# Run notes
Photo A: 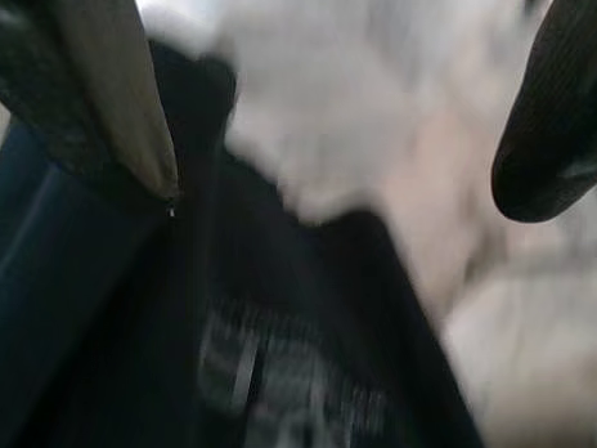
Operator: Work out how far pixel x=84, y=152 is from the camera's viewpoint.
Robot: Roughly 7.3 centimeters from the viewpoint.
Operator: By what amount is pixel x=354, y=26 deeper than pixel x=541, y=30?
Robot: Pixel x=354, y=26 sits 60.5 centimeters further back.
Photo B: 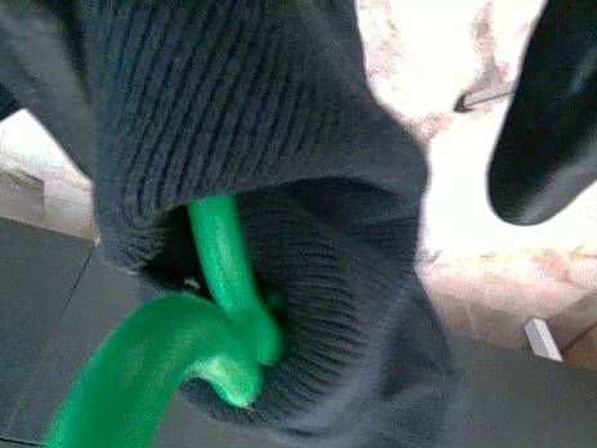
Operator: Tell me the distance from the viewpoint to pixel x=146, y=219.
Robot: The depth is 6.2 centimeters.
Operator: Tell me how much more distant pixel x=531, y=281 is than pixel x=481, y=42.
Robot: by 31.3 centimeters
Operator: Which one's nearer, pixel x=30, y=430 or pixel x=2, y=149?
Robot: That's pixel x=30, y=430.
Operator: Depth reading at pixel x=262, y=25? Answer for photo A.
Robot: It's 66.8 centimeters away.
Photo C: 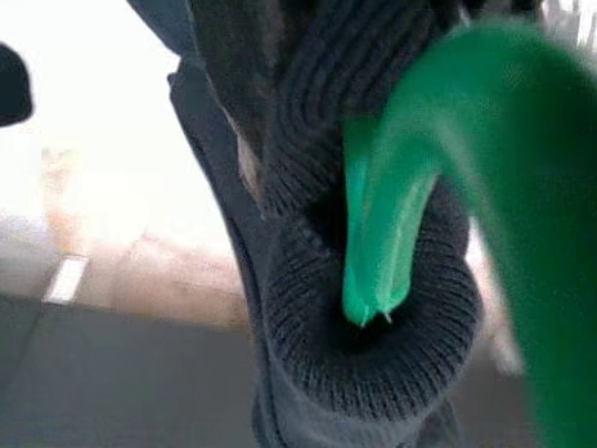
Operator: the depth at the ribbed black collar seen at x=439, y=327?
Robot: Roughly 9.0 centimeters from the viewpoint.
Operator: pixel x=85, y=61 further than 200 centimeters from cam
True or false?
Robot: False.
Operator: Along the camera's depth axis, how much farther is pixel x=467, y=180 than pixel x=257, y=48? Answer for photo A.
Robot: 13.1 centimeters.
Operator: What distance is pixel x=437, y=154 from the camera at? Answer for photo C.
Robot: It's roughly 6.1 centimeters from the lens.
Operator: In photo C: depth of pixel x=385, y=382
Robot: About 9.2 centimeters.
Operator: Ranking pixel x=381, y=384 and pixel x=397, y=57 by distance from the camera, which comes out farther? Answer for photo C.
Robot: Pixel x=381, y=384, by depth.
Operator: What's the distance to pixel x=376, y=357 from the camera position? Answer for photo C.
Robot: It's about 9.2 centimeters away.
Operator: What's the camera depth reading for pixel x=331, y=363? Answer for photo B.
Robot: About 7.7 centimeters.
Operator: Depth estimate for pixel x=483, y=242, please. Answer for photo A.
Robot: It's 85.6 centimeters away.
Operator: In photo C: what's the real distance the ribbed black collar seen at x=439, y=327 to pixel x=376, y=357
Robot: I'd say 1.3 centimeters.
